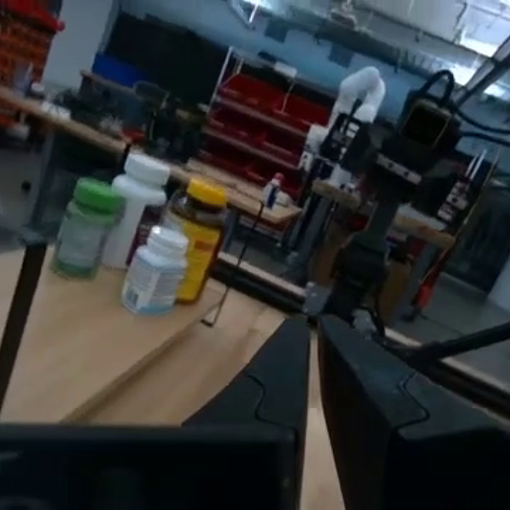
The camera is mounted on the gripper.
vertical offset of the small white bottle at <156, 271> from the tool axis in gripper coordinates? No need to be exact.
Move the gripper 4 in down.
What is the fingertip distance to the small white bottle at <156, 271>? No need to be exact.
The gap is 14 in.
